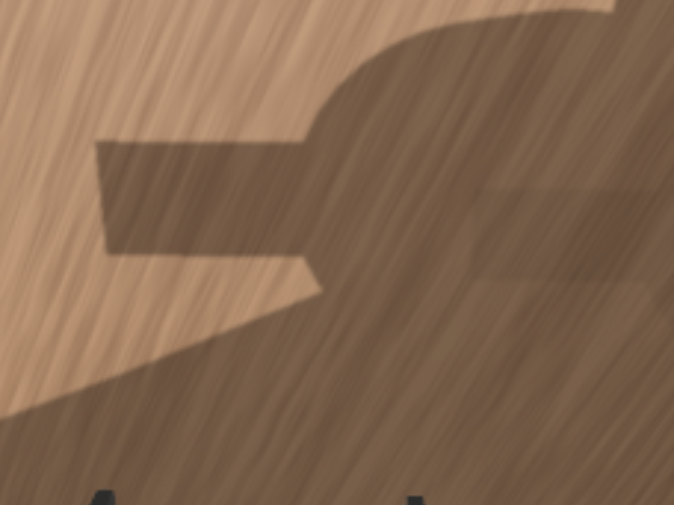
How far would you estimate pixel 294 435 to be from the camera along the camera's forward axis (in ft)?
1.056

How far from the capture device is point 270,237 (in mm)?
291

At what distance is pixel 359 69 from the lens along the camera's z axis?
269 mm

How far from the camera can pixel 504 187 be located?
285 millimetres

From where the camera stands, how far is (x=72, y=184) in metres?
0.283

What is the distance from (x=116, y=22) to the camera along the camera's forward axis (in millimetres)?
263

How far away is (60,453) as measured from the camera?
0.325 m
